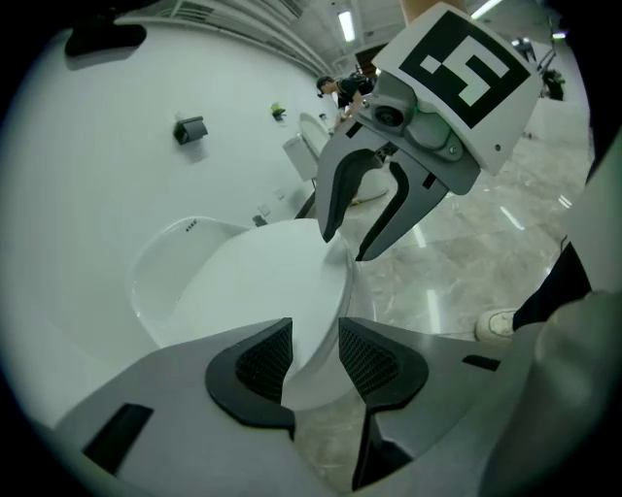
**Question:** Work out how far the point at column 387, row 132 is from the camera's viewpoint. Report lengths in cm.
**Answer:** 7.8 centimeters

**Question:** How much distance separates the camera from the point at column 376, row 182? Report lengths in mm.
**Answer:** 992 millimeters

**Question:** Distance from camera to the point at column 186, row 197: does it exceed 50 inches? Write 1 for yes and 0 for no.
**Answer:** 0

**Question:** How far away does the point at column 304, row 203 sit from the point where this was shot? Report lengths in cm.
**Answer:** 147.5 centimeters

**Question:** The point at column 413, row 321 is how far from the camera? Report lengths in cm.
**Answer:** 39.8 centimeters

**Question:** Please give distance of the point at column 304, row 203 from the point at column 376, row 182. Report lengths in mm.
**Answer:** 739 millimeters

